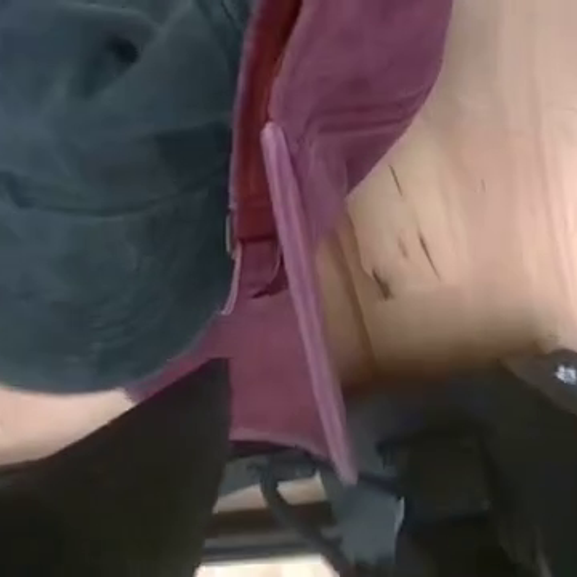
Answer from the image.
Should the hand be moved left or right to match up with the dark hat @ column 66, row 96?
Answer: Left.
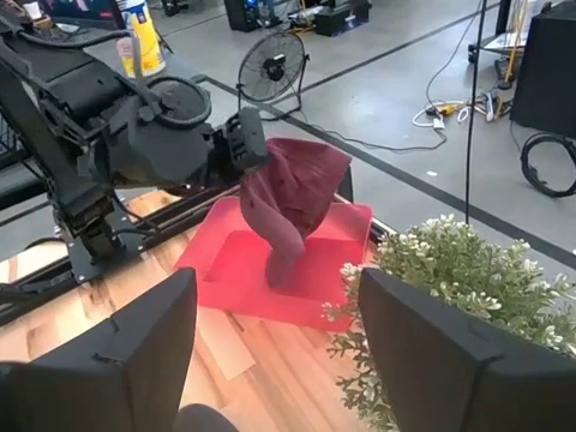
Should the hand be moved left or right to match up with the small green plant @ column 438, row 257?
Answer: Right.
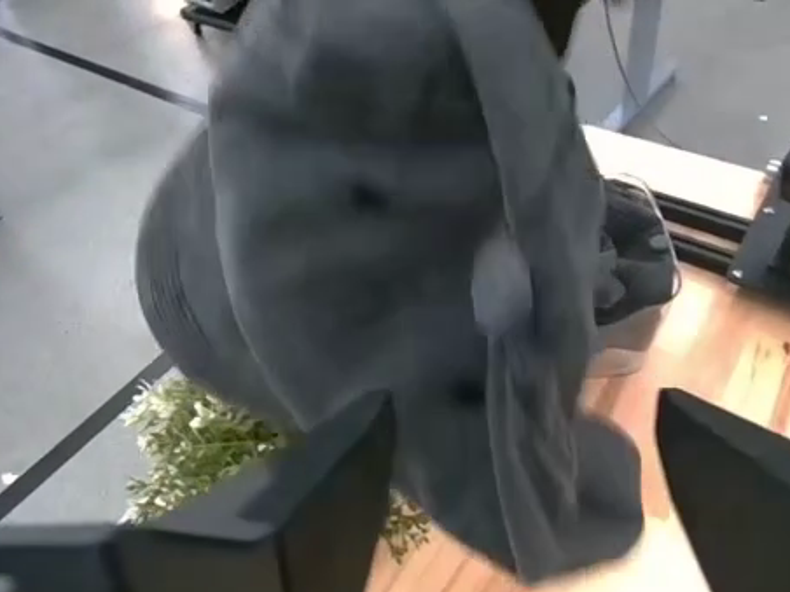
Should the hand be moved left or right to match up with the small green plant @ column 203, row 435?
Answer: Left.
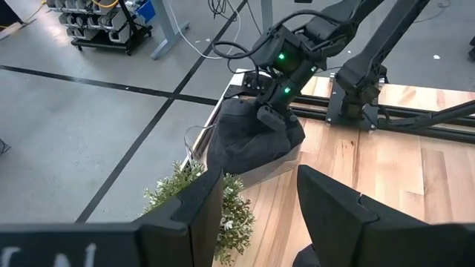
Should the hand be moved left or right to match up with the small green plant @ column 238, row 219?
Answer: Left.
